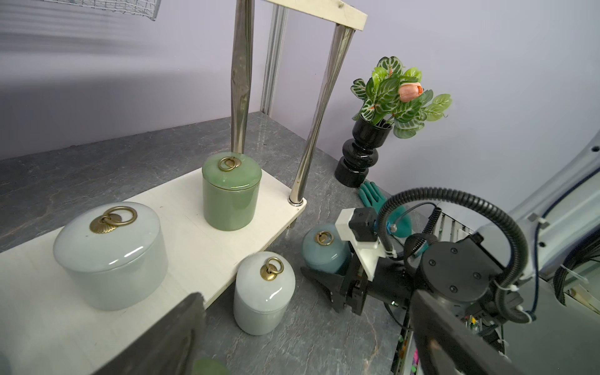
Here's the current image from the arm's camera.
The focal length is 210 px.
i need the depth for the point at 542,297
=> 487 millimeters
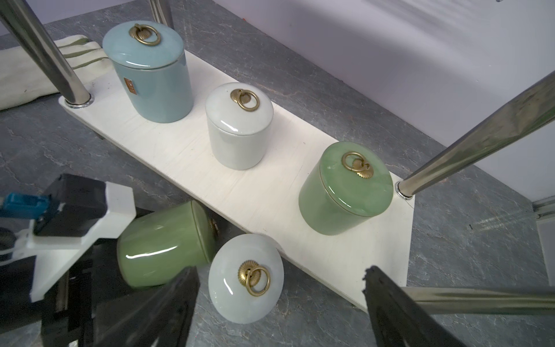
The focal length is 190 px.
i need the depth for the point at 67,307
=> 154 millimeters
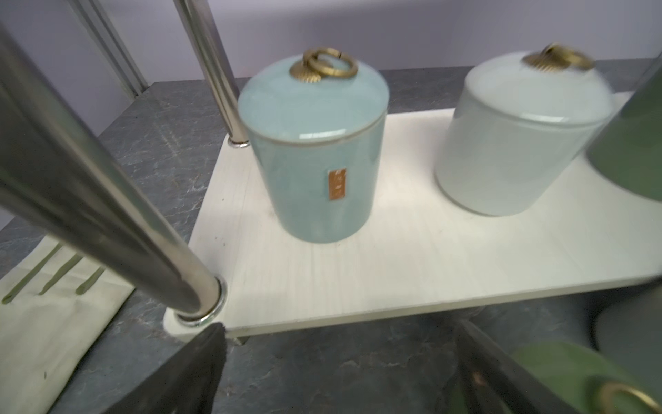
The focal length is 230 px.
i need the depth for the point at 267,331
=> 140 millimeters
